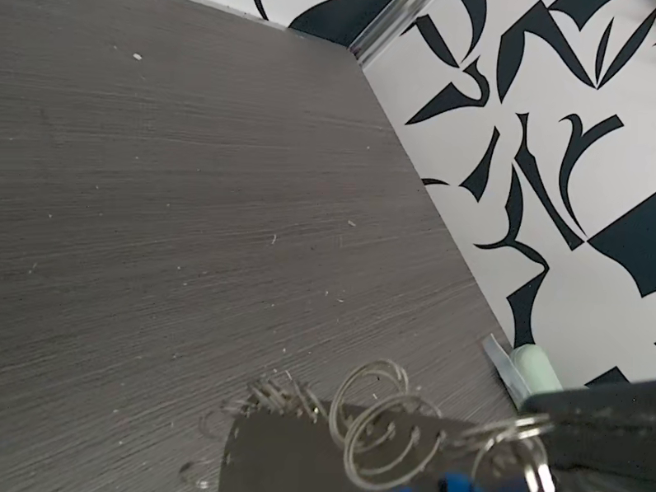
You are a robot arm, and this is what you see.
Pixel (x=299, y=353) appears at a camera distance of 534 mm.
The z-distance from the camera to pixel (x=549, y=58) is 762 mm.
The straight-line distance between pixel (x=201, y=439) and pixel (x=611, y=239) is 575 mm.
